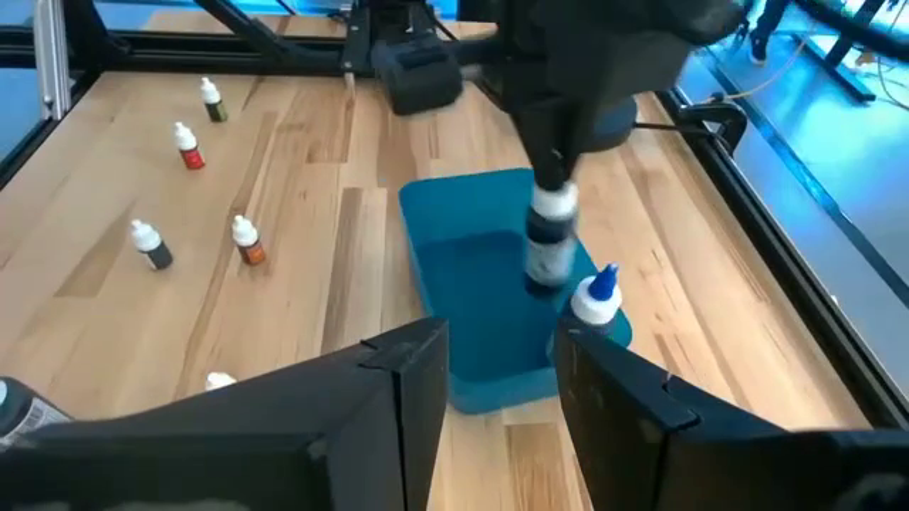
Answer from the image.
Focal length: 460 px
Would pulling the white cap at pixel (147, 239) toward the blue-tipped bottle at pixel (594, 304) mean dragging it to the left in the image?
no
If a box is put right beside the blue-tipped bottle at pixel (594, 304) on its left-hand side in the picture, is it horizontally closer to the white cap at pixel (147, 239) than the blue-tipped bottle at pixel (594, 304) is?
yes
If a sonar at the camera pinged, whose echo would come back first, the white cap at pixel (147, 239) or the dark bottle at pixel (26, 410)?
the dark bottle
